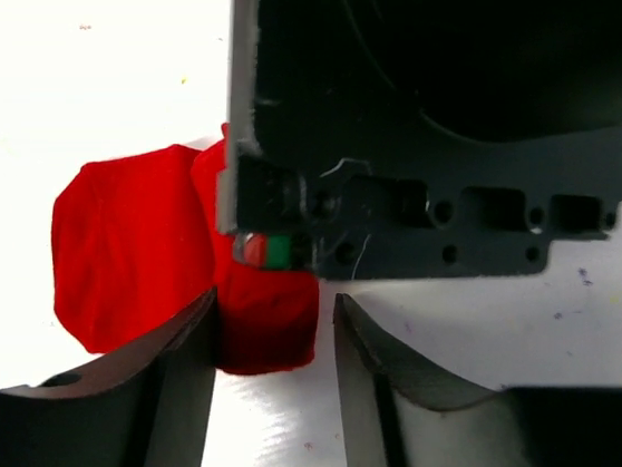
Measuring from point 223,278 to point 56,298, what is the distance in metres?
0.085

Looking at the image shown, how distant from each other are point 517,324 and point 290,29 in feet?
0.454

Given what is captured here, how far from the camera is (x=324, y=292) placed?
165 millimetres

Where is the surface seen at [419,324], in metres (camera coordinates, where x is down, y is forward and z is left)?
(0.033, 0.160, -0.040)

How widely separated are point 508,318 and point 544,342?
1.4 centimetres

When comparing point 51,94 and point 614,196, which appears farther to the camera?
point 51,94

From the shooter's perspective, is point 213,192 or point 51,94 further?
point 51,94

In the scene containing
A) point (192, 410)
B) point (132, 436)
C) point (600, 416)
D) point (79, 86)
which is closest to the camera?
point (600, 416)

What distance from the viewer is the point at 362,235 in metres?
0.065

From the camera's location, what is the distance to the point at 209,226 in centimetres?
15.3

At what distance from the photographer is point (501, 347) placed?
154mm

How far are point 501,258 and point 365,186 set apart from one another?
3.2 centimetres

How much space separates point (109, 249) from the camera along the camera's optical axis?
17.2cm

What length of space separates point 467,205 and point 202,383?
7.9 centimetres

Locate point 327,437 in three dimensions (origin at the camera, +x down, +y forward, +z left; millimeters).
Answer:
(77, 161, -6)

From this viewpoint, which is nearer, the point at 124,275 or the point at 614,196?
the point at 614,196

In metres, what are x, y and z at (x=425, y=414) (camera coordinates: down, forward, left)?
(0.018, 0.043, -0.011)

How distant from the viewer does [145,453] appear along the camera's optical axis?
70mm

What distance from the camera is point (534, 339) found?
0.502 ft

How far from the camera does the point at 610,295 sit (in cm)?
15.1

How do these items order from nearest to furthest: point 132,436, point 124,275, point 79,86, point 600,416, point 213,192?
point 600,416 < point 132,436 < point 213,192 < point 124,275 < point 79,86

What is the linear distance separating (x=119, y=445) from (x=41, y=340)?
0.153 meters

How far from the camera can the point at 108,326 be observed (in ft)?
0.555
